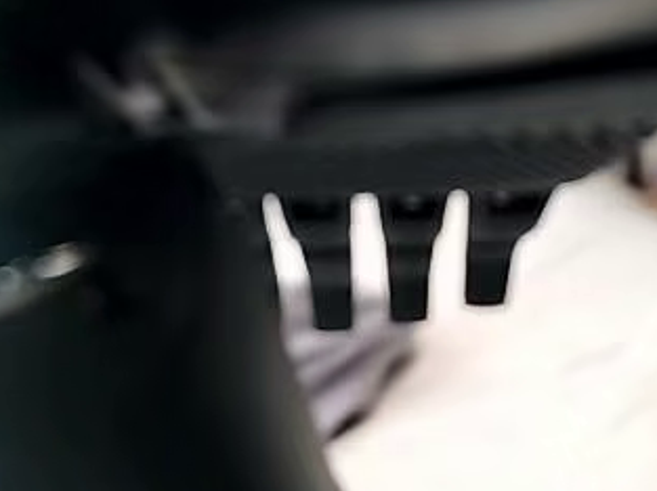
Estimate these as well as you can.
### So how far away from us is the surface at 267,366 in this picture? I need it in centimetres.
approx. 6.7 cm

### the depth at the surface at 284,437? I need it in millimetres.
approx. 67 mm

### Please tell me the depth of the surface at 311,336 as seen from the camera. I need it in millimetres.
approx. 378 mm

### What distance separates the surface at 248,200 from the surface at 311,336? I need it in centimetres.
approx. 30.9 cm

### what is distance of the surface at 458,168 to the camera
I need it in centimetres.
approx. 7.2 cm

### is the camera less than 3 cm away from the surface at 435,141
no

